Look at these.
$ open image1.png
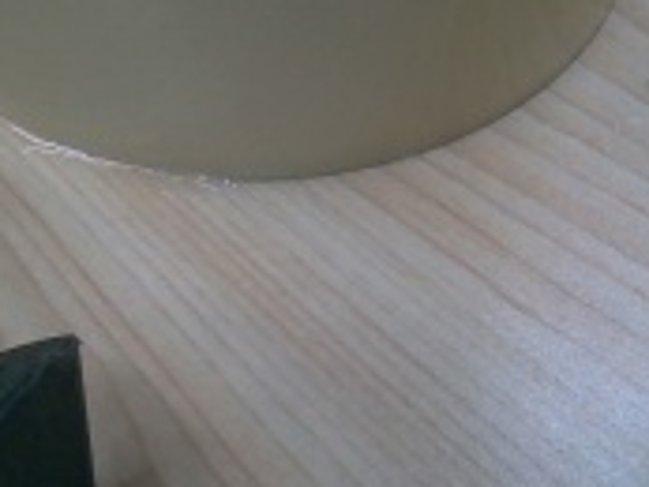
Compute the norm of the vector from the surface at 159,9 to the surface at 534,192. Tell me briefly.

Somewhere around 5.9 centimetres.

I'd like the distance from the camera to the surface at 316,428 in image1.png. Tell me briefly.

Looks like 10.3 centimetres.

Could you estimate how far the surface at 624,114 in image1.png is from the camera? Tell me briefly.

Maybe 13.1 centimetres.

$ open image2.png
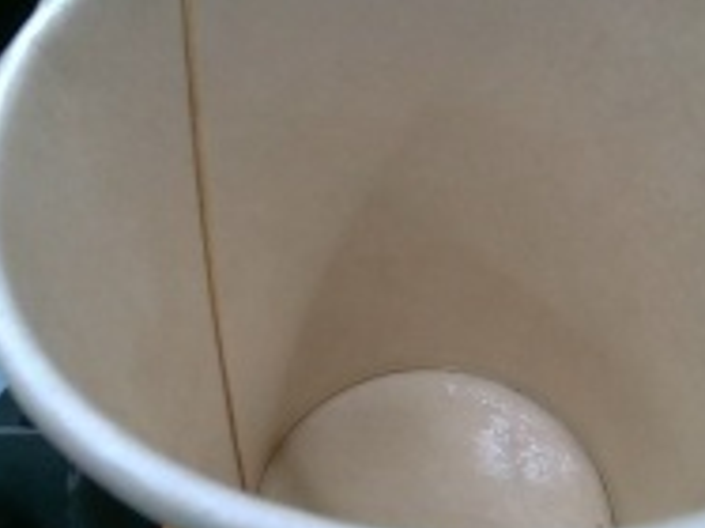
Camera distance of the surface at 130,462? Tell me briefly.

Around 4.7 centimetres.

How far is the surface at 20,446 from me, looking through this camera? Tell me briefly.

Around 7.0 centimetres.

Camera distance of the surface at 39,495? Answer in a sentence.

It's roughly 7.0 centimetres from the lens.

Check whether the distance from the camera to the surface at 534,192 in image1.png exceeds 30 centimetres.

Nope

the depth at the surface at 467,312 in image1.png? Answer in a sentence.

I'd say 11.2 centimetres.

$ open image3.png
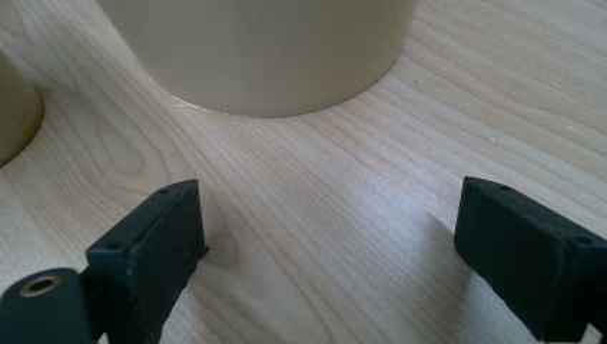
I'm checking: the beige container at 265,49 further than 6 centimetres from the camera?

Yep

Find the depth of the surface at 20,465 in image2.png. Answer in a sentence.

It's 7.0 centimetres away.

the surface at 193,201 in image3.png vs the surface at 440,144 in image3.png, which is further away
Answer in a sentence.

That's the surface at 440,144 in image3.png.

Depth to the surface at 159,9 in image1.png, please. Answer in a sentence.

The surface at 159,9 in image1.png sits about 9.9 centimetres away.

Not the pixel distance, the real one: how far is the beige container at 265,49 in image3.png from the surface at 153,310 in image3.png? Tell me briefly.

About 7.5 centimetres.

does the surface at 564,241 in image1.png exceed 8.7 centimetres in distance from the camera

Yep

